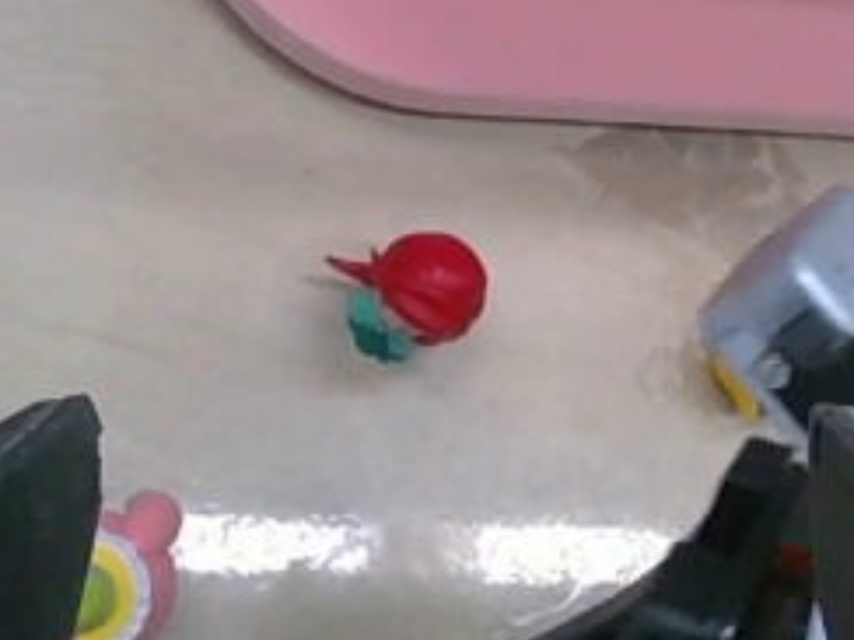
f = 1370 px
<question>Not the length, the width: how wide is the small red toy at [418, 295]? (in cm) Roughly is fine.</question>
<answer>3</answer>
